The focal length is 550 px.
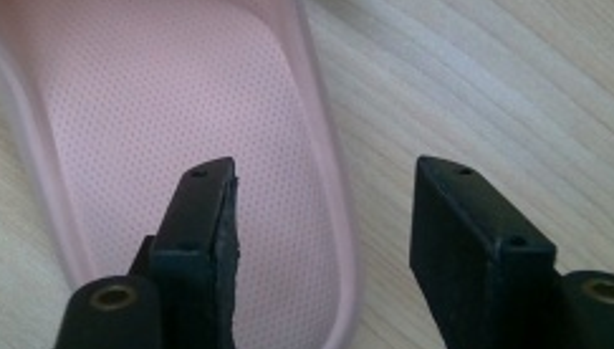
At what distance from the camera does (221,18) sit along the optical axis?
15.8cm

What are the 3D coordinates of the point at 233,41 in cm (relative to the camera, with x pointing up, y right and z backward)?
(3.8, -2.1, -15.7)

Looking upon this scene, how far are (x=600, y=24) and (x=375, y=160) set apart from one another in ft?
0.33

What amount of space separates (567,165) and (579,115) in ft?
0.06

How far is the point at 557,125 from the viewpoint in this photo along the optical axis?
0.20m

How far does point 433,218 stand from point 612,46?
0.16 meters

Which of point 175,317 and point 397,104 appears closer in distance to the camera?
point 175,317

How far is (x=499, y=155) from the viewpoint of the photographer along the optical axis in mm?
200

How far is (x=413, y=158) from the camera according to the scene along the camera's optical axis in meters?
0.20

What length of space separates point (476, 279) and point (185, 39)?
11.2 cm

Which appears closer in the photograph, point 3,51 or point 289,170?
point 3,51

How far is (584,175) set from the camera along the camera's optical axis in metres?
0.20

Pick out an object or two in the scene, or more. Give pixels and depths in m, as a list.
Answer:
- footbed (178, 49): 0.156 m

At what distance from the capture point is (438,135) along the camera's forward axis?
0.644 feet

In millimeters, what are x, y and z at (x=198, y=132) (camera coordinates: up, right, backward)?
(12, -31, -152)

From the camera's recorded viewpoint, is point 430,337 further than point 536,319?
Yes

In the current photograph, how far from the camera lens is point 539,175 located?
0.20m

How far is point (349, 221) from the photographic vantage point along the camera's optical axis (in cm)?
16.3
